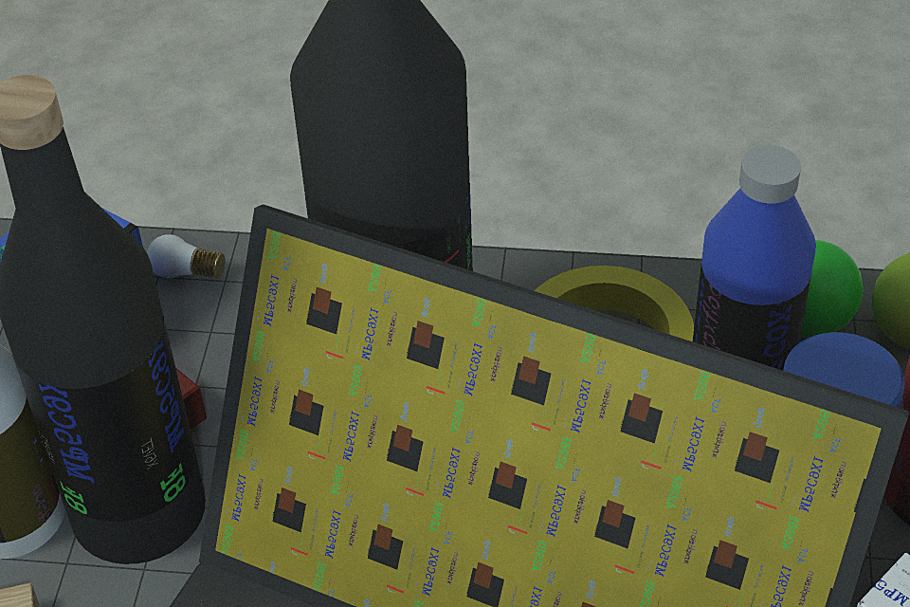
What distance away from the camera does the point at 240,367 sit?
865mm

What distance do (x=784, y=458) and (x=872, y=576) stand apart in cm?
17.5

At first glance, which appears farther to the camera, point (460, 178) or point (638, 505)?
point (460, 178)

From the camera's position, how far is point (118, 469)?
85.8 cm

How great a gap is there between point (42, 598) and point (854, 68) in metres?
1.92

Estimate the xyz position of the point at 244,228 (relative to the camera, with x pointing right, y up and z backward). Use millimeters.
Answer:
(-297, 106, -2358)

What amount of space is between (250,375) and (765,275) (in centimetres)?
27.2

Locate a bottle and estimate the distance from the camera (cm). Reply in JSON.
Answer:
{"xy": [756, 264], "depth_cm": 87.2}

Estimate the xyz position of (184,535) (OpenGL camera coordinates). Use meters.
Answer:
(-0.149, -0.128, -0.924)

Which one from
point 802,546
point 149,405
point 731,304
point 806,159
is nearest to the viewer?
point 802,546

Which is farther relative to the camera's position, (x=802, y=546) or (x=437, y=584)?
(x=437, y=584)

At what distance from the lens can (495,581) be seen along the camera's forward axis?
0.84 meters

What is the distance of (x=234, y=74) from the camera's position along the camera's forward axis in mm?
2589

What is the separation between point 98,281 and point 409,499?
0.19 meters

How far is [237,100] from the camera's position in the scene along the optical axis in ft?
8.36

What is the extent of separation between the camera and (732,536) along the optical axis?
2.561 ft

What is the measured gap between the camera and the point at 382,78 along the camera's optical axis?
79.7 cm

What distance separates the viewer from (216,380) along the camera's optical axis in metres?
1.01
